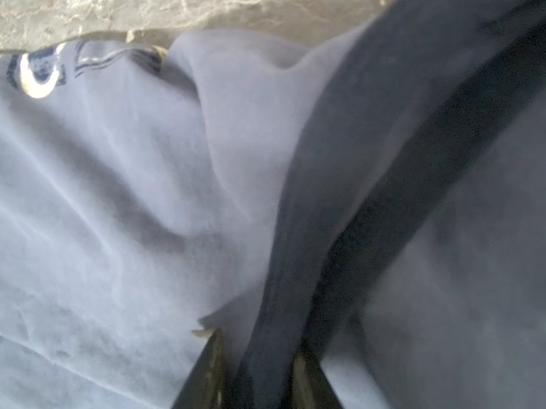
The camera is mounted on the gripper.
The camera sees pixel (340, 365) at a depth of 4.0 in.
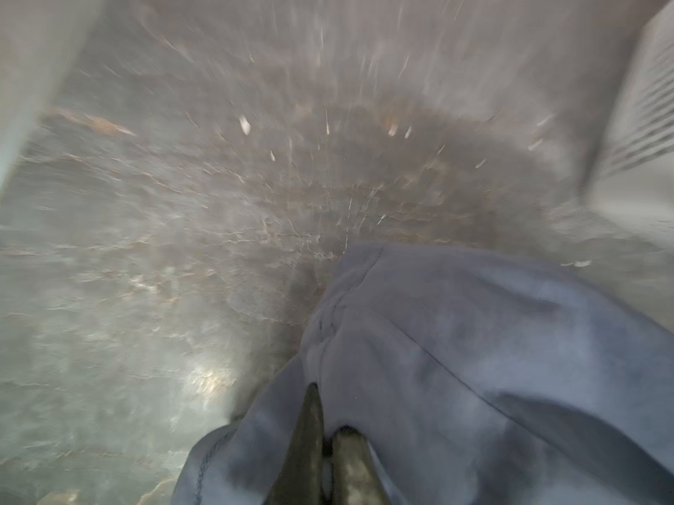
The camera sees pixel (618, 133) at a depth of 10.6 in.
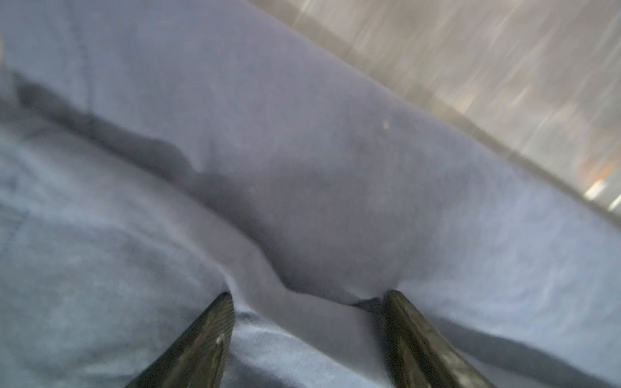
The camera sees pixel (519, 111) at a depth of 3.5 in.
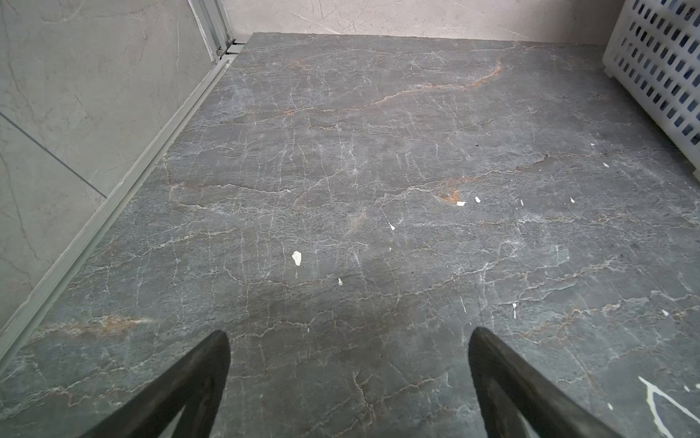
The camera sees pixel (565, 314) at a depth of 5.9 in.
